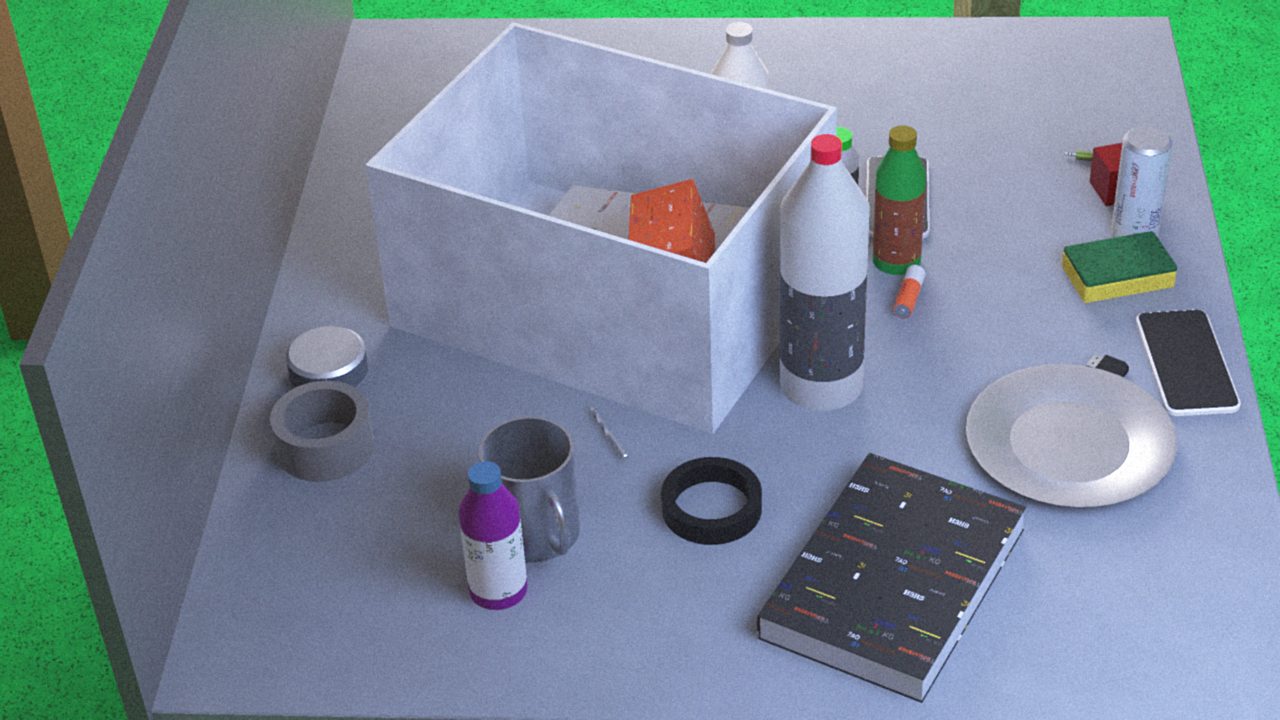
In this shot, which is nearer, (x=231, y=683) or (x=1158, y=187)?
(x=231, y=683)

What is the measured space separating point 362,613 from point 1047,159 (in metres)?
1.024

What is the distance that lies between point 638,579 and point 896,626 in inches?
10.24

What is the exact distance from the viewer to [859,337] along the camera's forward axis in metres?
2.218

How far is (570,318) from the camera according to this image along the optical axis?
7.341 feet

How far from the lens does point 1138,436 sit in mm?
2201

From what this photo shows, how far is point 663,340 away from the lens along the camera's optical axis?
7.182 feet

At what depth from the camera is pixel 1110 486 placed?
2.145 m

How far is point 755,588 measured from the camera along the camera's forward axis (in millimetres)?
2075

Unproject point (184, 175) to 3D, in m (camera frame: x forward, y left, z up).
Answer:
(2.084, 0.439, 0.178)

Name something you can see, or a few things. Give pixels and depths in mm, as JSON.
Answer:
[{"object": "can", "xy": [327, 357], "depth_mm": 2302}, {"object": "bottle", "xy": [899, 204], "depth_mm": 2357}]

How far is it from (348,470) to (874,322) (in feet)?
1.952

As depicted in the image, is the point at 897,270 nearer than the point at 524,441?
No

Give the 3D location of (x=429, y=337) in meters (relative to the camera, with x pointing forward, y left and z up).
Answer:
(2.370, 0.231, 0.025)

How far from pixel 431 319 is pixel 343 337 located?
0.319 feet

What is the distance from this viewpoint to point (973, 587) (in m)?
2.021

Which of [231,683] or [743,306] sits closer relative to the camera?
[231,683]

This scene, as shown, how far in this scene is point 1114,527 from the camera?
83.34 inches
